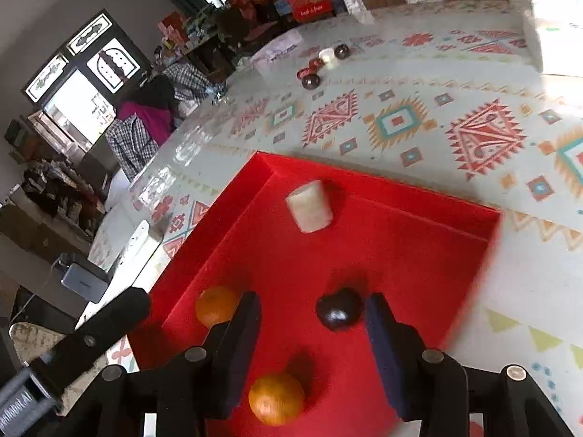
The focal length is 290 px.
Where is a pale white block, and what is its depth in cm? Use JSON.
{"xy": [311, 205], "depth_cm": 20.2}
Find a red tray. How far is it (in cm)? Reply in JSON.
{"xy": [362, 190], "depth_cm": 21.0}
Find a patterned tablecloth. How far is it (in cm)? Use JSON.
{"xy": [458, 86], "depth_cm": 25.0}
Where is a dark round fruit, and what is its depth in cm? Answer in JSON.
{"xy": [339, 307], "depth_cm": 15.9}
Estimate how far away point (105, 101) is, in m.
3.477
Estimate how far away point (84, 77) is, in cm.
307.5
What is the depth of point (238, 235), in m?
0.270
